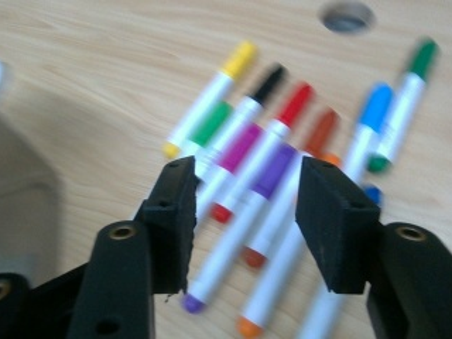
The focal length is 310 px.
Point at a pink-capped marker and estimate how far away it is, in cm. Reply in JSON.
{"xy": [222, 173], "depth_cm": 22.7}
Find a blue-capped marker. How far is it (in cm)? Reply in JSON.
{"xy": [366, 137], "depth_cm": 22.2}
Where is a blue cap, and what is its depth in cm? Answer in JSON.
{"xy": [375, 112], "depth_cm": 23.0}
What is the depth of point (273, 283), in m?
0.19
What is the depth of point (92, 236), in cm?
23.6
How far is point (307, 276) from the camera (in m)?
0.20
